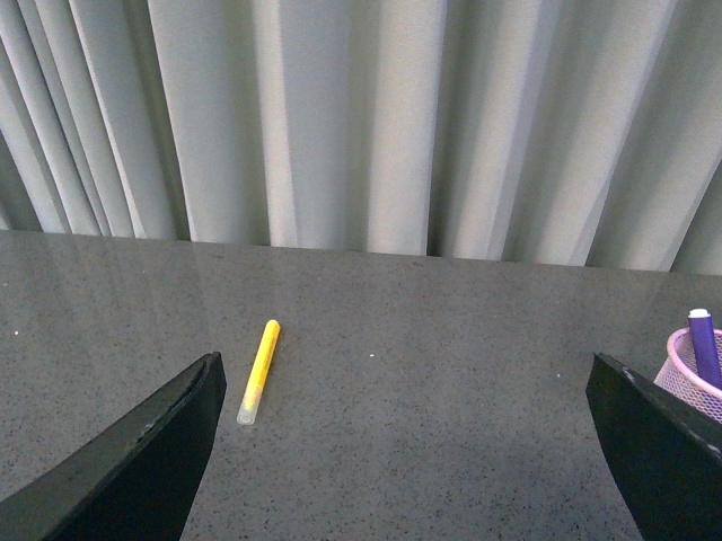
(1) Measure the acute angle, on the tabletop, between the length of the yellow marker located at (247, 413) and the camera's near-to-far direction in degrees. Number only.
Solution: 1
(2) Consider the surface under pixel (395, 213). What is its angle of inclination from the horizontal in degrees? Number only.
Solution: 85
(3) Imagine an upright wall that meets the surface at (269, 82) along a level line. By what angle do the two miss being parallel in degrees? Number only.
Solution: 5
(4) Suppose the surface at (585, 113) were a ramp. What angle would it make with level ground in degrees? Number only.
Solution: 86
